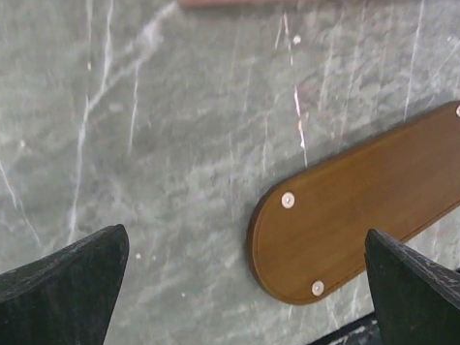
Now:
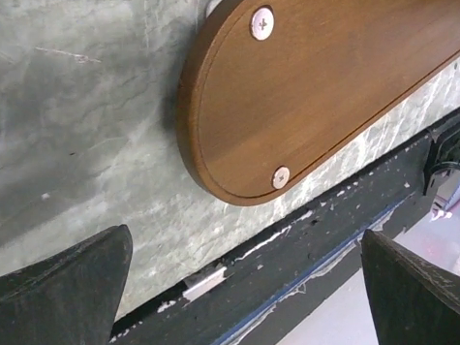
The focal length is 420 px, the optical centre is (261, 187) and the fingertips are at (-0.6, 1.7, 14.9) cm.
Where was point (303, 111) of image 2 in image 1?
[326, 245]
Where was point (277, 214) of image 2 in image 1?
[332, 325]
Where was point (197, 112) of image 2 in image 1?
[255, 246]
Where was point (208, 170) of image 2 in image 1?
[266, 279]
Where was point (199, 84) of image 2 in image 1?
[255, 232]
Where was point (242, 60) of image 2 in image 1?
[278, 219]
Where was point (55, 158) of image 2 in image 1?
[189, 275]
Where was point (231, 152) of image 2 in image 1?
[279, 269]
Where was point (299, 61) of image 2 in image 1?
[316, 217]
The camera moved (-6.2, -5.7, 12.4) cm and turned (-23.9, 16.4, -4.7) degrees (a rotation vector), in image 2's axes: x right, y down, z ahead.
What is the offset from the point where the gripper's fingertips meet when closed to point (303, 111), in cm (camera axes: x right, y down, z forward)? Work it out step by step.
Same point in image 1: (326, 245)
Lens distortion: small
Corrected for the turn = (326, 245) rotated by (23.9, -16.4, 4.7) degrees = (206, 65)
Parallax in x = 206 - 303 = -97 px
Pixels from centre = 206 - 261 = -55 px
Depth = (focal length * move right - pixels from centre * move ahead) / parallax = (420 * (-6.2) - (-55) * 12.4) / (-97) = (-2604 - (-682)) / (-97) = -1922 / (-97) = 19.8 cm
Right of the camera = (x - centre x) * depth / focal length = (303 - 261) * 19.8 / 420 = 2.0 cm
Down from the camera = (y - centre y) * depth / focal length = (111 - 187) * 19.8 / 420 = -3.6 cm
Offset = (right, down, depth) - fingertips = (2.0, -3.6, 19.8) - (-0.6, 1.7, 14.9) = (2.6, -5.3, 4.9) cm
Would closing now pinch that exact spot? no
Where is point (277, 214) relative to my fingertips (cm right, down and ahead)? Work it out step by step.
Same point in image 1: (332, 325)
Lens distortion: small
Corrected for the turn = (332, 325) rotated by (23.9, -16.4, 4.7) degrees = (205, 144)
Parallax in x = 205 - 277 = -72 px
Pixels from centre = 205 - 261 = -56 px
Depth = (focal length * move right - pixels from centre * move ahead) / parallax = (420 * (-6.2) - (-56) * 12.4) / (-72) = (-2604 - (-694.4)) / (-72) = -1909.6 / (-72) = 26.5 cm
Right of the camera = (x - centre x) * depth / focal length = (277 - 261) * 26.5 / 420 = 1.0 cm
Down from the camera = (y - centre y) * depth / focal length = (214 - 187) * 26.5 / 420 = 1.7 cm
Offset = (right, down, depth) - fingertips = (1.0, 1.7, 26.5) - (-0.6, 1.7, 14.9) = (1.6, 0.0, 11.6) cm
Would closing now pinch that exact spot? no
